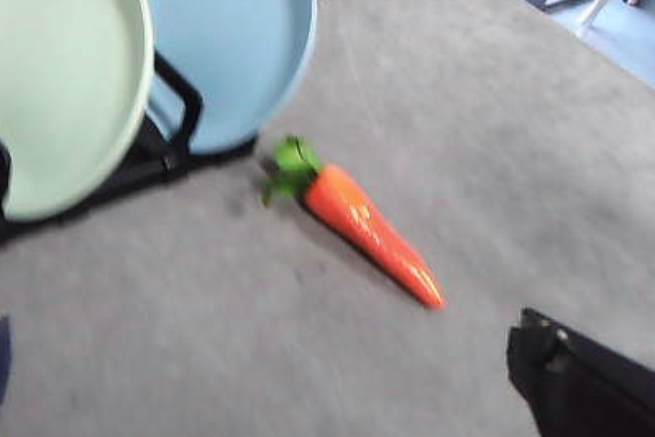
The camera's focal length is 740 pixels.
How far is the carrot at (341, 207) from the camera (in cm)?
60.2
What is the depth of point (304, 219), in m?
0.616
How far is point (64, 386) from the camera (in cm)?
45.5
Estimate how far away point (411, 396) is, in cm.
51.3
